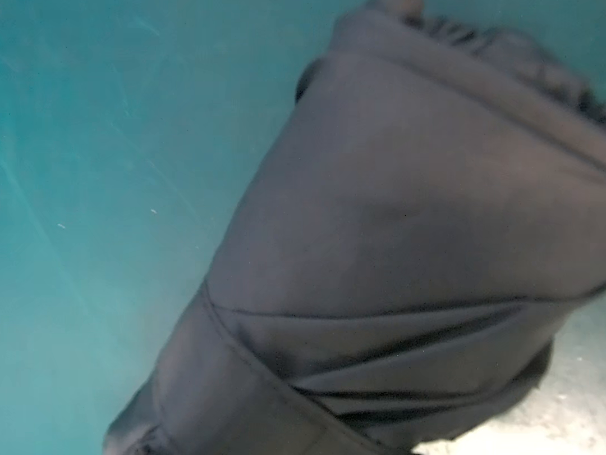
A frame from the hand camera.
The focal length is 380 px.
Measured from the camera, the spot at (287, 80) is 4.3 inches away.
The depth of the spot at (138, 450) is 3.1 inches.
Between the spot at (169, 244) and the spot at (460, 226), the nearer to the camera turns out to be the spot at (460, 226).
